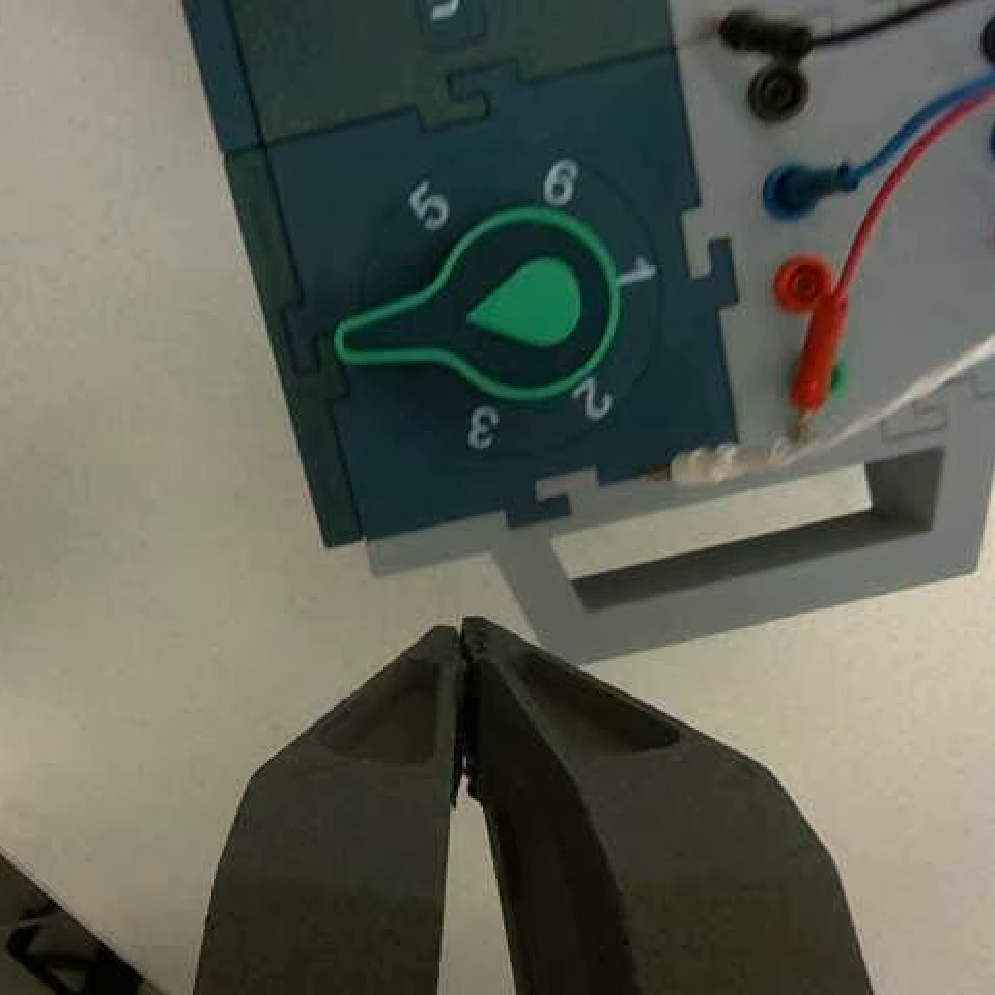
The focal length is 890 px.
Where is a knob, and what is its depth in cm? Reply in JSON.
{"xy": [513, 311], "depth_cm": 19.6}
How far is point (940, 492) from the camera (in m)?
0.228
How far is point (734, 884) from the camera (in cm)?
7.0
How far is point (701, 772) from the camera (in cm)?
8.4
